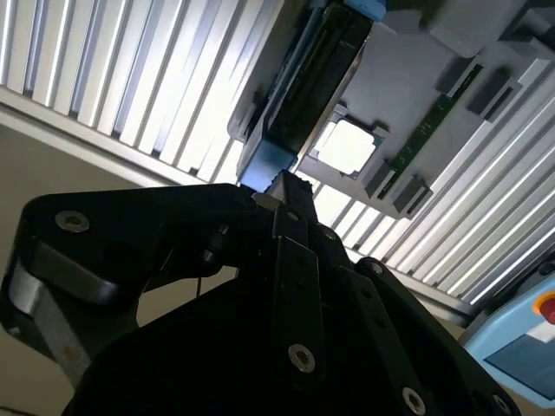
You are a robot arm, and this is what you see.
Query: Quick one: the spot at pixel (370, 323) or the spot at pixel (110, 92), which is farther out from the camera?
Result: spot at pixel (110, 92)
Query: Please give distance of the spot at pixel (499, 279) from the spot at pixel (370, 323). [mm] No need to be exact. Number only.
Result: 420
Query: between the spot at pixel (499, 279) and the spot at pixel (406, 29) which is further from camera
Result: spot at pixel (499, 279)
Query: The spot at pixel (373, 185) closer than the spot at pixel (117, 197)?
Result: No.
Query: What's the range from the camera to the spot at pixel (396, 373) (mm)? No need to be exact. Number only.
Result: 70
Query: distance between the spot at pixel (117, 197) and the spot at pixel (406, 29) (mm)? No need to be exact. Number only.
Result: 273
